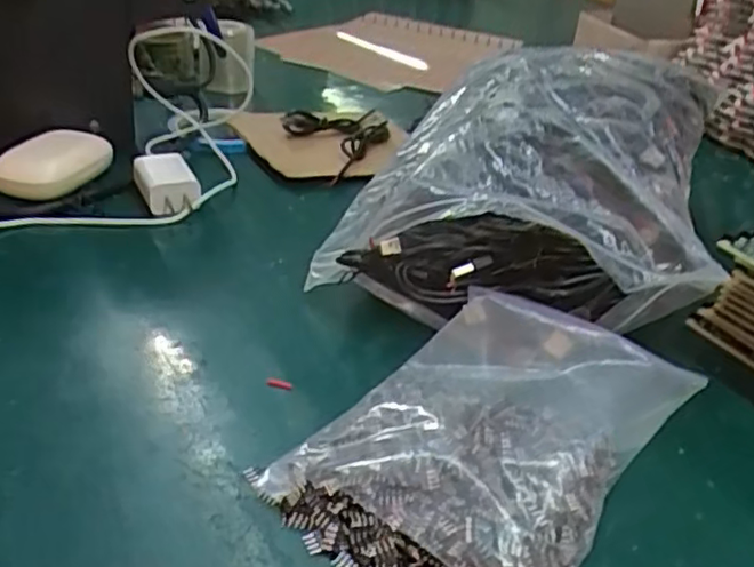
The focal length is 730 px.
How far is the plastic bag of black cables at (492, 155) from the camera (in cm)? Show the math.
Edge pixels: (306, 276), (727, 274)
Actual span: about 28.5 cm
Span in pixels = sqrt((727 - 306)^2 + (276 - 274)^2) = 421 px
Distance from the camera = focal length * actual span / span in pixels = 730 * 28.5 / 421 = 49.4 cm
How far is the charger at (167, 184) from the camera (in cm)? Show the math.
Edge pixels: (146, 155), (176, 213)
Actual span: about 4.7 cm
Span in pixels = sqrt((176 - 146)^2 + (213 - 155)^2) = 65 px
Distance from the camera = focal length * actual span / span in pixels = 730 * 4.7 / 65 = 52.8 cm
